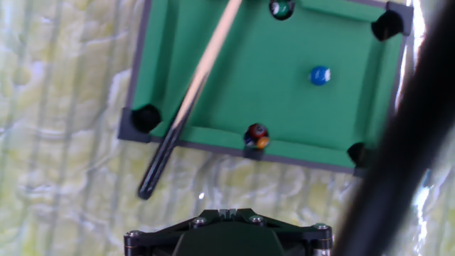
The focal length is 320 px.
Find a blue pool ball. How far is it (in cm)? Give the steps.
Pixel: (320, 75)
Edge pixels: (310, 76), (330, 76)
Span in the image = 330 - 310 = 20 px
Real span ≈ 2.5 cm
Depth = focal length × real span / span in the image = 320 × 2.5 / 20 = 40.0 cm
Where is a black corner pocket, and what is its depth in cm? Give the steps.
Pixel: (387, 25)
Edge pixels: (382, 15), (392, 36)
Span in the image = √((392 - 382)² + (36 - 15)²) = 23 px
Real span ≈ 3.2 cm
Depth = focal length × real span / span in the image = 320 × 3.2 / 23 = 44.5 cm
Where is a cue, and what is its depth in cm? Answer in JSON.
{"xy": [157, 166], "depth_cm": 38.8}
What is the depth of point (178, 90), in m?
0.42
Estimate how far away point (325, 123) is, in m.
0.44
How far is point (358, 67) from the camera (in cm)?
44.4
